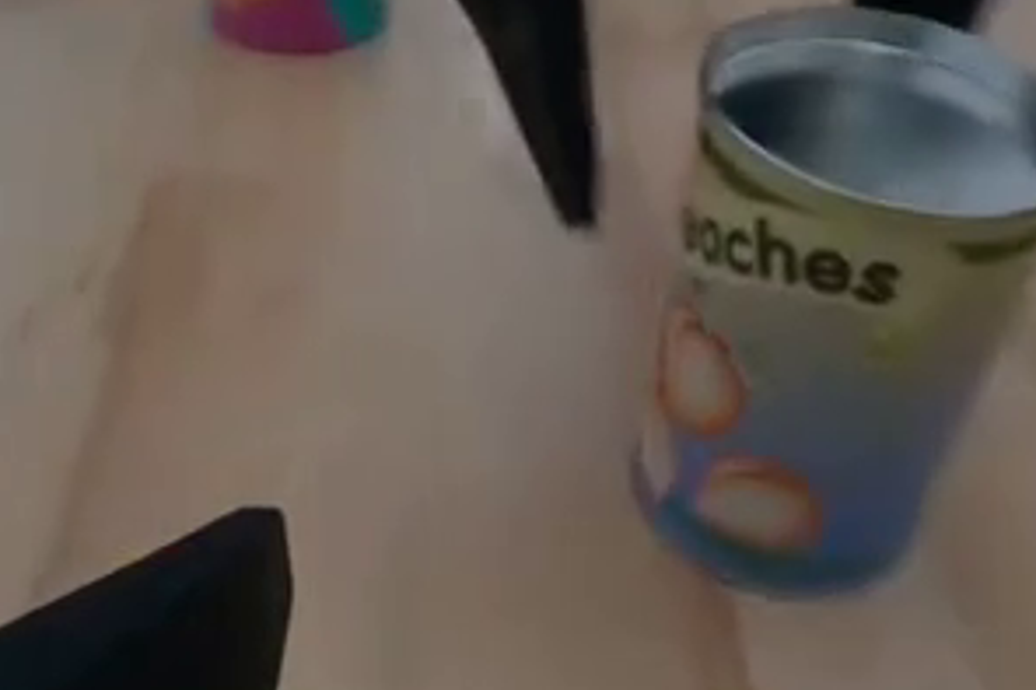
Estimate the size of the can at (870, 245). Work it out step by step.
Actual span ~ 11.3 cm
Edge pixels: (811, 592), (909, 19)
Apparent span = sqrt((909 - 811)**2 + (592 - 19)**2) = 581 px
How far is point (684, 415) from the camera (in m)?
0.22
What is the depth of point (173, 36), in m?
0.38
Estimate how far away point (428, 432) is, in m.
0.26
